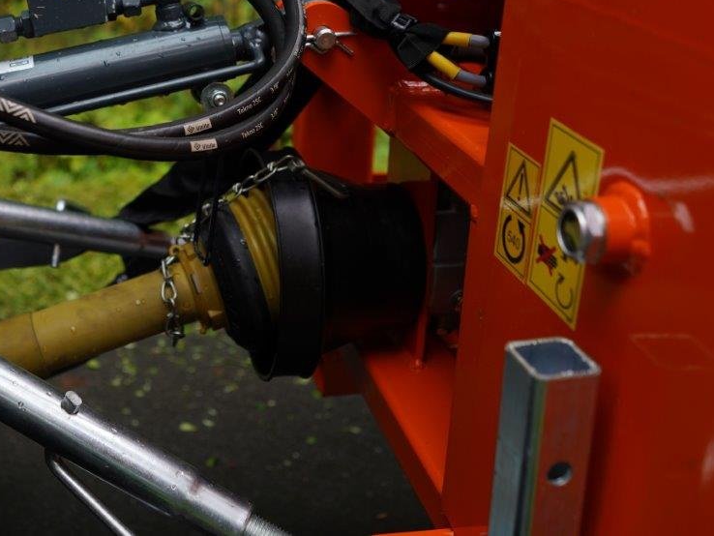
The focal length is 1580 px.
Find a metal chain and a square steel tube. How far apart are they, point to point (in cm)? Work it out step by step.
Metal chain: at (191, 236), depth ≈ 167.1 cm
Square steel tube: at (542, 437), depth ≈ 117.4 cm
Gap across the image ≈ 28.1 cm
Depth gap = 167.1 - 117.4 = 49.7 cm
Distance = √(gap across the image² + depth gap²) = √(28.1² + 49.7²) = 57.1 cm
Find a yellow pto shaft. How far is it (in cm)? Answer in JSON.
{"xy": [9, 337], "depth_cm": 158.3}
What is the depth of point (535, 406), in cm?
117.0
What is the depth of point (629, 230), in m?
1.17
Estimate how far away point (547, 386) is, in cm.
116.4
